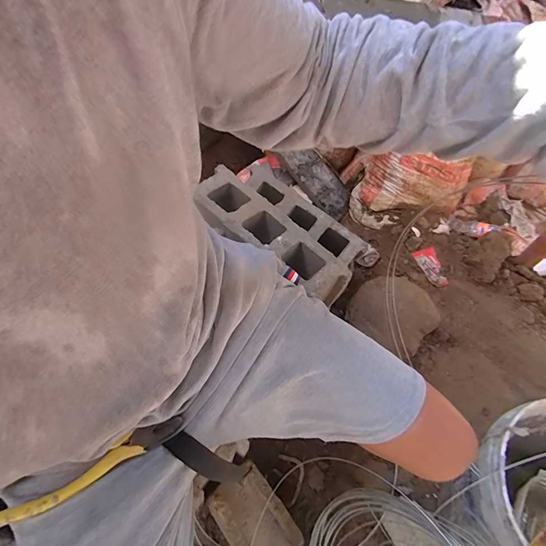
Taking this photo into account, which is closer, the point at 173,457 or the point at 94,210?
the point at 94,210

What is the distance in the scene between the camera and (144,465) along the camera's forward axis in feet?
1.187

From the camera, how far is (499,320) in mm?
1003

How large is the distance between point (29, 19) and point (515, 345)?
1.163 metres

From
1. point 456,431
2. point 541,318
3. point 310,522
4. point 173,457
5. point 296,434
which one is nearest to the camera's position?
point 173,457

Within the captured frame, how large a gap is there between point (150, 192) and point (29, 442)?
7.92 inches

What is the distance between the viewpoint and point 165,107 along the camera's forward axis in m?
0.205

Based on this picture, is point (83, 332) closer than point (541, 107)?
No

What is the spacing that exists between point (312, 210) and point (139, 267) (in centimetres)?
73.6

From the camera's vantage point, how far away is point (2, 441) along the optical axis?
225 millimetres

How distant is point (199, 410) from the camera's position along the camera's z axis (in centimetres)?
37.7

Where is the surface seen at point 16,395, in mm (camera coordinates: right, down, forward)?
(-178, 85, 233)

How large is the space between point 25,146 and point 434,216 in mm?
1164

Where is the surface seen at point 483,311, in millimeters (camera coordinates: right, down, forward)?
(641, 117, 1026)

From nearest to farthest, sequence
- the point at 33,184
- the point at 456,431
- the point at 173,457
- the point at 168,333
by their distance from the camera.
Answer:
the point at 33,184 < the point at 168,333 < the point at 173,457 < the point at 456,431

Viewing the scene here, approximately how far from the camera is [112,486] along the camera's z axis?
1.125 feet

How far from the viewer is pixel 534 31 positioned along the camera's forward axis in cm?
22.0

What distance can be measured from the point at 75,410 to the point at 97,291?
0.344 feet

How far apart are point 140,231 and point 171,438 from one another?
239 millimetres

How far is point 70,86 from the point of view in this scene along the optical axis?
0.541 feet

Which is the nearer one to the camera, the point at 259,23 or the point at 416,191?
the point at 259,23

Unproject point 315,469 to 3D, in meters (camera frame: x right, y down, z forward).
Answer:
(0.103, 0.470, 0.806)

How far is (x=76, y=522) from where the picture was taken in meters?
0.318
